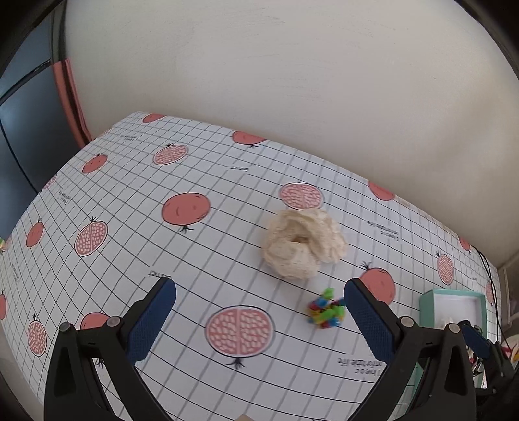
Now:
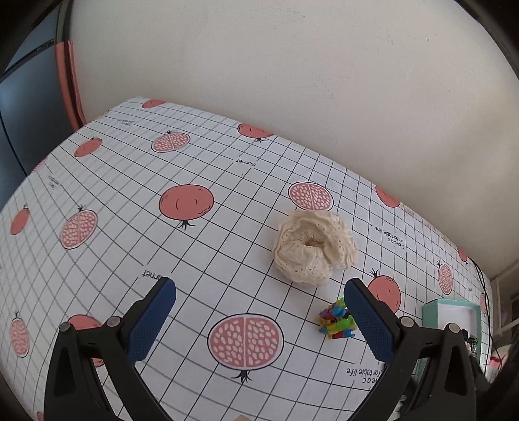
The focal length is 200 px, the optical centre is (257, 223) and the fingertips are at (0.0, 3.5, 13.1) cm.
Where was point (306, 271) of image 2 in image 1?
[291, 265]
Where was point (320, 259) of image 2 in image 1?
[306, 254]
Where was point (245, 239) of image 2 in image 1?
[238, 239]
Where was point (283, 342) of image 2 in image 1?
[273, 331]
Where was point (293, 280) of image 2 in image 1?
[281, 274]
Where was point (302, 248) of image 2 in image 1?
[287, 245]
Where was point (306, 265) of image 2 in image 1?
[291, 260]
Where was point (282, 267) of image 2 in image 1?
[270, 262]
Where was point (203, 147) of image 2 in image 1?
[200, 157]
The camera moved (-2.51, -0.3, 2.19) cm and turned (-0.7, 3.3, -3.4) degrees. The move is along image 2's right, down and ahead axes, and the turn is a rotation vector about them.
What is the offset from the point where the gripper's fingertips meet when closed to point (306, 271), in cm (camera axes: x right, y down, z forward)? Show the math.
Match in image 1: (291, 265)
Lens distortion: small
Without the rotation = (291, 265) rotated by (0.7, -3.3, 3.4) degrees = (277, 264)
Parallax in x = 277 − 306 = -29 px
Pixels from centre = 277 − 257 = 20 px
Depth = (focal length × move right − pixels from centre × move ahead) ÷ parallax = (200 × (-2.51) − 20 × 2.19) ÷ (-29) = (-502 − 43.8) ÷ (-29) = -545.8 ÷ (-29) = 18.8 cm
Right of the camera ≈ 4.8 cm
Down from the camera ≈ 4.8 cm
Offset = (right, down, depth) − fingertips = (4.8, 4.8, 18.8) − (0.0, 3.5, 13.1) = (4.8, 1.3, 5.7) cm
Is that point where the fingertips would close? no
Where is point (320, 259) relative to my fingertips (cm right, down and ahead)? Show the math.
Match in image 1: (306, 254)
Lens distortion: too large to triangulate
Estimated depth ≈ 19.0 cm
Right of the camera ≈ 6.3 cm
Down from the camera ≈ 3.6 cm
Offset = (right, down, depth) − fingertips = (6.3, 3.6, 19.0) − (0.0, 3.5, 13.1) = (6.3, 0.1, 5.9) cm
Is that point where the fingertips would close? no
